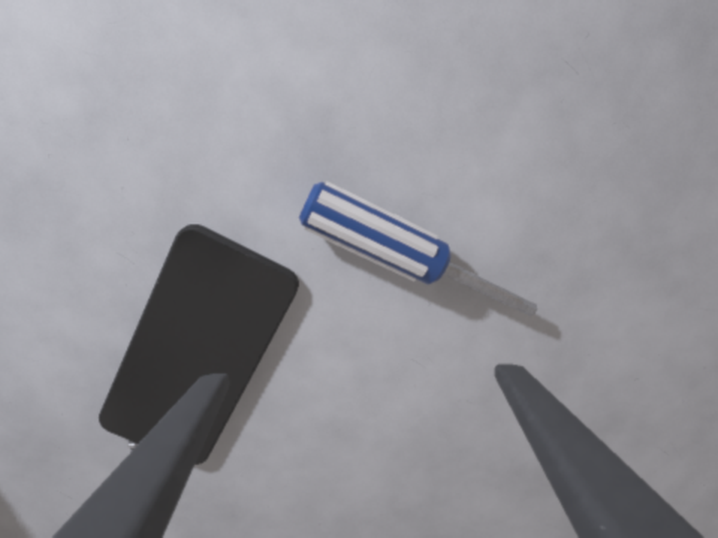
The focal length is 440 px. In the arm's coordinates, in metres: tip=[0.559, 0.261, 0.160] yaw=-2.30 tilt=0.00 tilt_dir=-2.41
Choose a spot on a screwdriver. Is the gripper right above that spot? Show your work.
Screwdriver: at (392, 242)
Where the gripper would land: (356, 247)
Offset right in the picture ≈ 0.018 m
Offset up in the picture ≈ 0.003 m
Picture right, in the arm's axes = (cos(yaw), sin(yaw)) = (cos(-2.30), sin(-2.30)) = (-0.666, -0.746)
Picture up, in the arm's axes = (-sin(yaw), cos(yaw)) = (0.746, -0.666)
Move = offset right × picture right + offset up × picture up = 0.018 × (-0.666, -0.746) + 0.003 × (0.746, -0.666) = (-0.010, -0.015) m
Target = tip + move = (0.559, 0.261) + (-0.010, -0.015) = (0.549, 0.246) m
Distance to move = √((-0.010)² + (-0.015)²) = 0.018 m
Lined up (within 0.02 m)? 0.018 < 0.02, so yes
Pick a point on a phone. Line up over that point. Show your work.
Phone: at (198, 331)
Where the gripper would land: (356, 247)
Offset right in the picture ≈ -0.091 m
Offset up in the picture ≈ -0.050 m
Picture right, in the arm's axes = (cos(yaw), sin(yaw)) = (cos(-2.30), sin(-2.30)) = (-0.666, -0.746)
Picture up, in the arm's axes = (-sin(yaw), cos(yaw)) = (0.746, -0.666)
Move = offset right × picture right + offset up × picture up = -0.091 × (-0.666, -0.746) + (-0.050) × (0.746, -0.666) = (0.023, 0.101) m
Target = tip + move = (0.559, 0.261) + (0.023, 0.101) = (0.582, 0.362) m
Distance to move = √(0.023² + 0.101²) = 0.104 m
Already lined up (within 0.02 m)? 0.104 ≥ 0.02, so no
